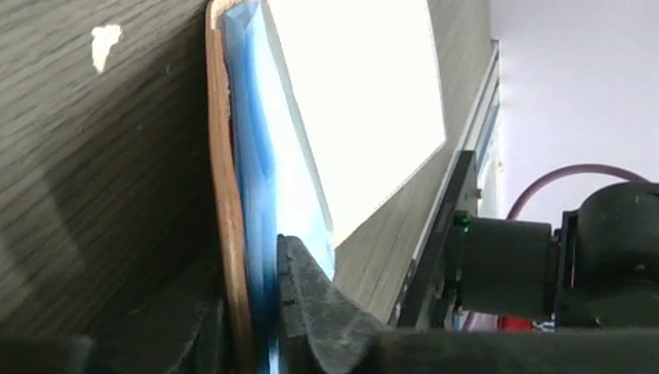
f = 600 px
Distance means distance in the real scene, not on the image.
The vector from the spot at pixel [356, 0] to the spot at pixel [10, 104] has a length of 12 cm.
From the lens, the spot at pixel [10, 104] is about 9 cm away.
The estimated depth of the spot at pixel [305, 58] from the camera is 16 cm.
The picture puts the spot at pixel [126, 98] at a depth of 11 cm.
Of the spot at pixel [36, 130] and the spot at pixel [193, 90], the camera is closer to the spot at pixel [36, 130].
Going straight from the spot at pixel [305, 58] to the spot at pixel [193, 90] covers 4 cm.
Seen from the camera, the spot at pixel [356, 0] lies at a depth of 18 cm.
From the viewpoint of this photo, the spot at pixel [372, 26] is 19 cm away.
